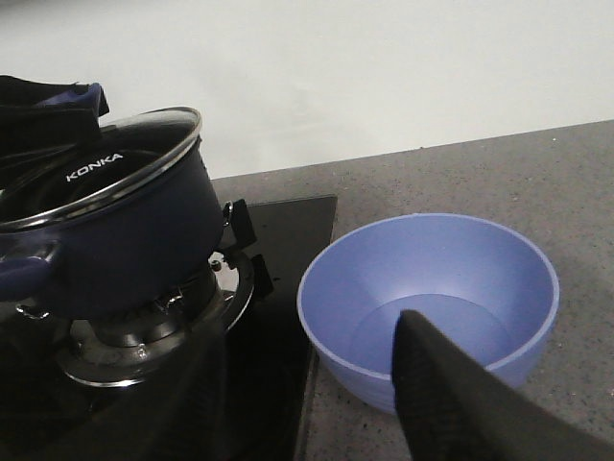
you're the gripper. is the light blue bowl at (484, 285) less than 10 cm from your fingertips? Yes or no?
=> no
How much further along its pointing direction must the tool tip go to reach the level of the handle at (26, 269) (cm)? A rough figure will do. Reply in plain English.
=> That'd be 15 cm.
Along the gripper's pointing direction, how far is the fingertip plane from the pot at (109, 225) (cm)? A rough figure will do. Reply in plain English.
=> I'd say 18 cm.
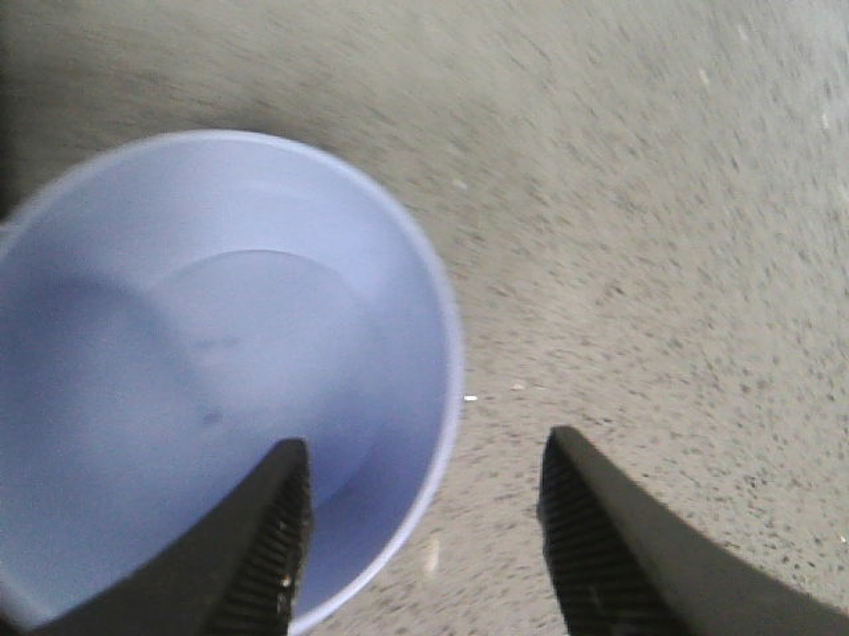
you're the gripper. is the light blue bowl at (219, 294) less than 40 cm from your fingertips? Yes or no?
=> yes
